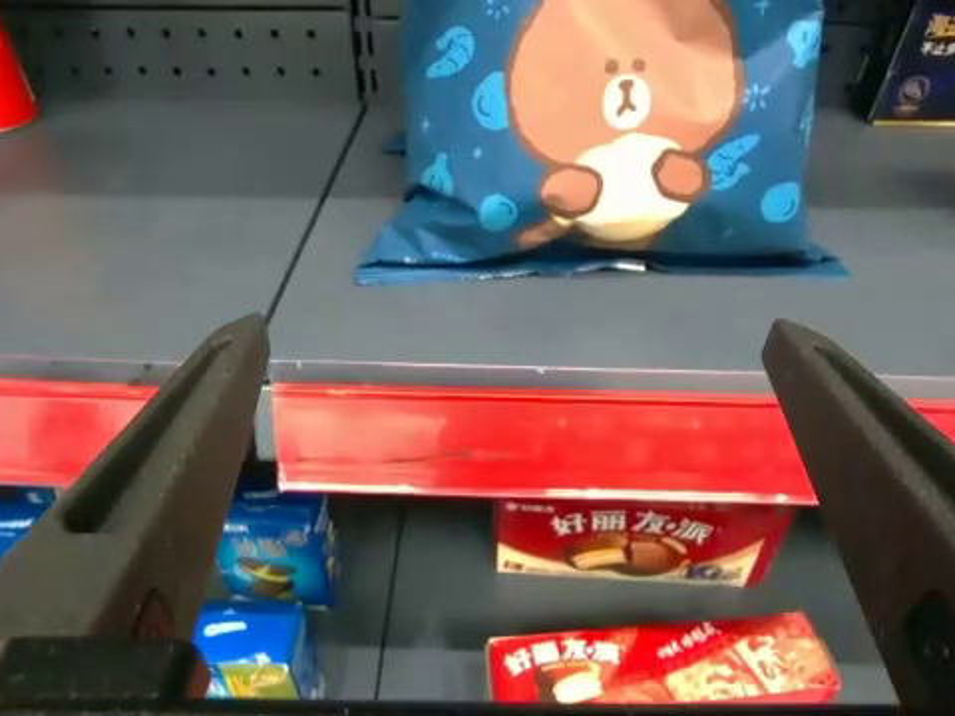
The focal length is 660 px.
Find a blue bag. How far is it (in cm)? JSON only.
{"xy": [611, 116], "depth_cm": 26.6}
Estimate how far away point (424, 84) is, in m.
0.27
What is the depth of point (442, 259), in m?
0.29
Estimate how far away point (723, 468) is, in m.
0.25
